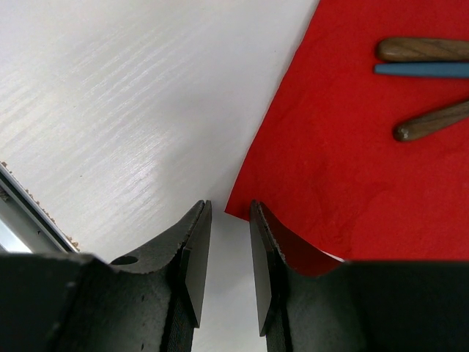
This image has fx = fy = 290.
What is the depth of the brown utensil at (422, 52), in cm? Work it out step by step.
Real size ≈ 1.1 cm
Endpoints: (422, 38), (422, 61)
Size in the image = 61 − 38 = 23 px
Depth = focal length × real size ÷ size in the image = 290 × 1.1 ÷ 23 = 13.9 cm
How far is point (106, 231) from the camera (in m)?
0.150
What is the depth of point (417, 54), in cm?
14.7
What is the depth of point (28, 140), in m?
0.140
